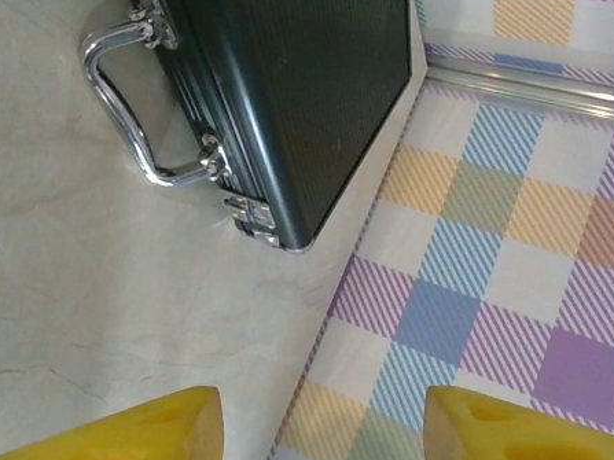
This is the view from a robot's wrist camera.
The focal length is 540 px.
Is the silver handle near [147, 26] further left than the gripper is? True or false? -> true
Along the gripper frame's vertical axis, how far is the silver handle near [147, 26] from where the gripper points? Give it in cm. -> 4.1 centimetres up
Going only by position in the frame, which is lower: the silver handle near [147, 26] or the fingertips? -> the fingertips
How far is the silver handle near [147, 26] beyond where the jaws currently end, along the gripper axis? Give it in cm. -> approx. 18.3 centimetres
